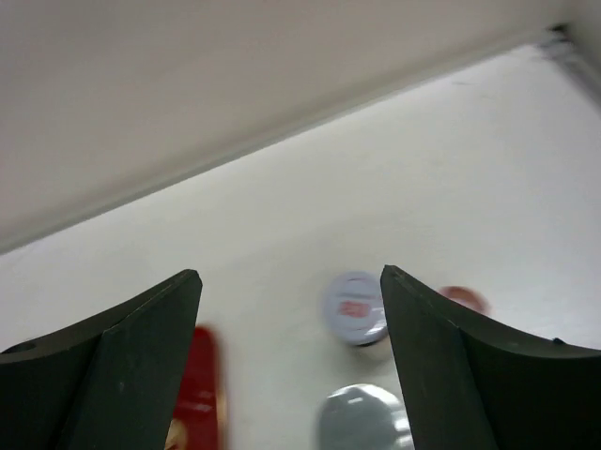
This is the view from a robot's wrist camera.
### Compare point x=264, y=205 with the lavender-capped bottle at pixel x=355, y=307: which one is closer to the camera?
lavender-capped bottle at pixel x=355, y=307

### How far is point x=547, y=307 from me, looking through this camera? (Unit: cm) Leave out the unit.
33.9

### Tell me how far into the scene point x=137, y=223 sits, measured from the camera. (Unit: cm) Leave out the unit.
57.6

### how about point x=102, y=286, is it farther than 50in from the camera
no

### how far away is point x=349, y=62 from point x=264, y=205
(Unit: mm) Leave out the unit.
229

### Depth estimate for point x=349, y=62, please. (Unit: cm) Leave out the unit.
50.3

